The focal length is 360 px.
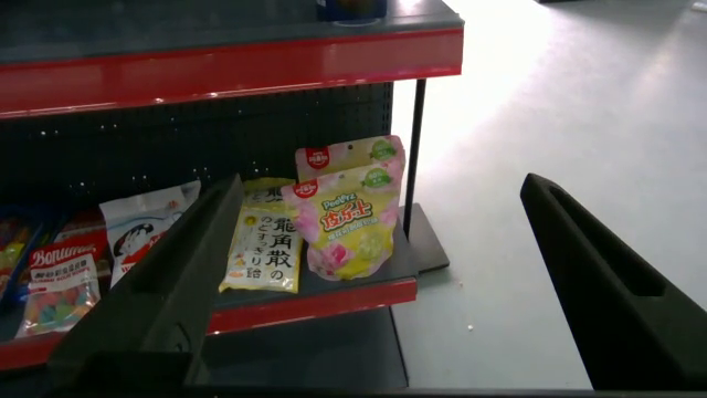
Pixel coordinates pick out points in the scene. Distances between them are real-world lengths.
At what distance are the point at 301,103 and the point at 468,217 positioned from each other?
0.888 meters

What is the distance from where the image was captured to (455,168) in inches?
60.86

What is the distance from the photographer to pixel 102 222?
2.266 ft

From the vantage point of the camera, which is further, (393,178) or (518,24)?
(518,24)

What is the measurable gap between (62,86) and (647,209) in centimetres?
178.6

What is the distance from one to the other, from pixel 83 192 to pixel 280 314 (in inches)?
19.53

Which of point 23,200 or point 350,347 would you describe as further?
point 350,347

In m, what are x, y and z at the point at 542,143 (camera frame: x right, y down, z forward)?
(0.861, -0.264, 1.670)

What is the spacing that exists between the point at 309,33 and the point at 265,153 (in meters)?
0.488

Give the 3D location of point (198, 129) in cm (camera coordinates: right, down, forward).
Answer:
(-30.4, -13.8, 70.5)

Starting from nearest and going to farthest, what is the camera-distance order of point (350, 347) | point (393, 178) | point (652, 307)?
1. point (652, 307)
2. point (393, 178)
3. point (350, 347)

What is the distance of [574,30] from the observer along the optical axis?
8.019ft

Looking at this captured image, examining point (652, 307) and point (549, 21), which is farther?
point (549, 21)

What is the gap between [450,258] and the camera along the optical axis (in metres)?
1.250

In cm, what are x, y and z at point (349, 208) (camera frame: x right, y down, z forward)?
(-0.8, 1.2, 54.3)

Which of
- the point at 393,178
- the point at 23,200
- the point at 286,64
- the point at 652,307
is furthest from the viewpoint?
the point at 23,200

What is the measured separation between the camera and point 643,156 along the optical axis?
5.342 feet

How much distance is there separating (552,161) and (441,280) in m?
0.830

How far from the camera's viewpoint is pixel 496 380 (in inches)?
39.02

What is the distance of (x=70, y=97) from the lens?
28.3cm

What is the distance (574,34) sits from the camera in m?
2.405

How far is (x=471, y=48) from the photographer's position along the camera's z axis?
2238mm

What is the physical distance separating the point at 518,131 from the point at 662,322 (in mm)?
1832
